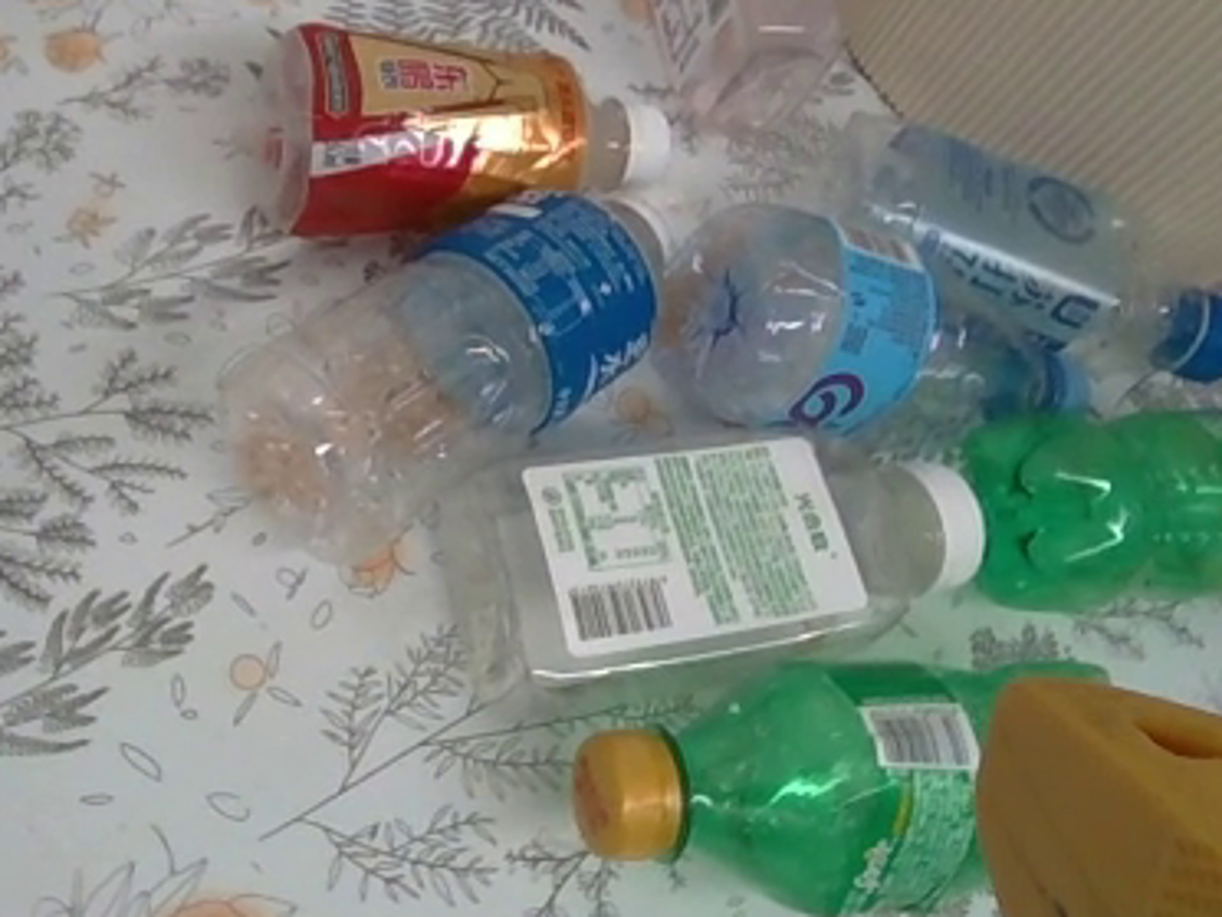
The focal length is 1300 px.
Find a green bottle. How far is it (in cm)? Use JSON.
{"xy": [855, 780], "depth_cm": 31.0}
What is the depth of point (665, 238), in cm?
40.4
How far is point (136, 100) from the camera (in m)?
0.434
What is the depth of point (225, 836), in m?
0.322
